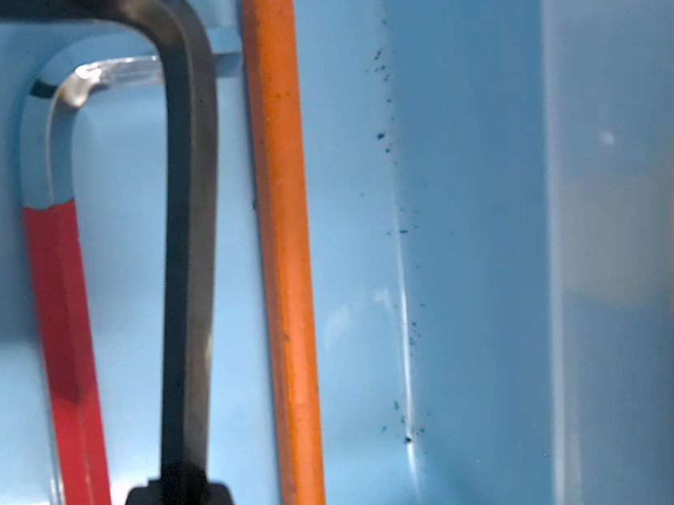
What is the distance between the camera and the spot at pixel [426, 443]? Around 7.5 in.
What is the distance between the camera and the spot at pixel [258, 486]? Around 6.2 in.
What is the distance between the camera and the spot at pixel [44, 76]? Around 3.7 in.
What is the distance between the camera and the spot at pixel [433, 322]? Around 6.8 in.
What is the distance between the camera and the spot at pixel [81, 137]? Around 4.2 in.
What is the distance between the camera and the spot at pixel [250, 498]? Around 6.2 in.
